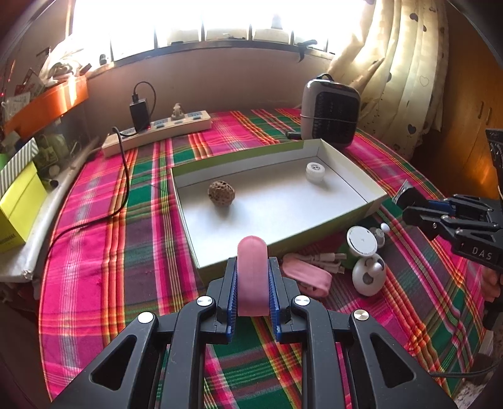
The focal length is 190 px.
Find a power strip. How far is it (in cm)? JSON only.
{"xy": [165, 128], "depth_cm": 34.8}
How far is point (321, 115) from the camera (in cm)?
29.3
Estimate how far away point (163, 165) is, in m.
0.29
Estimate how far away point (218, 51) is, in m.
0.40
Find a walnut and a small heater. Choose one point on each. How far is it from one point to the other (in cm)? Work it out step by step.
Walnut: pixel (220, 192), depth: about 20.4 cm
Small heater: pixel (330, 105), depth: about 28.0 cm
Gap in the image plane: about 23.8 cm
Depth gap = 28.0 - 20.4 = 7.6 cm
Total distance = sqrt(gap in the image plane^2 + depth gap^2) = sqrt(23.8^2 + 7.6^2) = 25.0 cm
